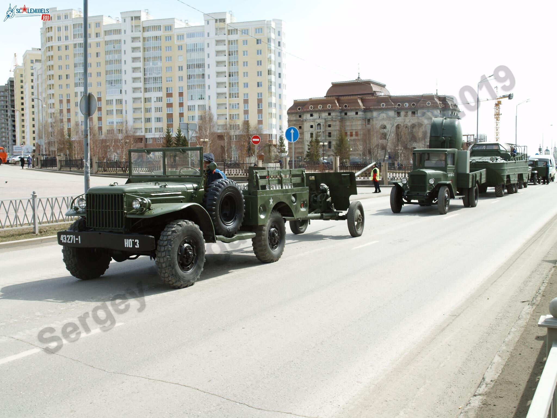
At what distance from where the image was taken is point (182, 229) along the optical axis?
7488 mm

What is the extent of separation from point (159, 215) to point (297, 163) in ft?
124

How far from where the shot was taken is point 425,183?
63.1 ft

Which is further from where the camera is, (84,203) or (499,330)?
(84,203)

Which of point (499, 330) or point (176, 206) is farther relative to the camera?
point (176, 206)

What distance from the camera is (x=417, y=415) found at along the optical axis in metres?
3.84

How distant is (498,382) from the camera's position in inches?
170

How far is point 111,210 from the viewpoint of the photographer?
757 cm

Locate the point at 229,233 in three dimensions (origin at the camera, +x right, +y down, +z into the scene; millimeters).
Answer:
(-796, 395, 8656)

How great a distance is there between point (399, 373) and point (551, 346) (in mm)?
1417

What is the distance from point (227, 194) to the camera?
8.69 m

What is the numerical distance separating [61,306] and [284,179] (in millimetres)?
4986

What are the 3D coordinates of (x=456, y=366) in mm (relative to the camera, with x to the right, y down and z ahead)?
(1606, 1422, 4762)

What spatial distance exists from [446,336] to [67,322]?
4194 mm

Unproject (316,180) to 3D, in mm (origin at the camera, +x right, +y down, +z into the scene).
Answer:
(943, -725, 13219)

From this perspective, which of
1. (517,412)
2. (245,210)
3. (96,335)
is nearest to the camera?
(517,412)

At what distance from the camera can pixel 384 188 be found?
118 ft

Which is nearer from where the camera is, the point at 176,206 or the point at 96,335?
the point at 96,335

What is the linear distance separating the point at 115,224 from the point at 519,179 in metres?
28.7

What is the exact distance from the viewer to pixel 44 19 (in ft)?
122

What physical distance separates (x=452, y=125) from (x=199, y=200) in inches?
693

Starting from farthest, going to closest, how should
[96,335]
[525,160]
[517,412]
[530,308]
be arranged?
[525,160]
[530,308]
[96,335]
[517,412]

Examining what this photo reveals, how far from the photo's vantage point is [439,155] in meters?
20.4
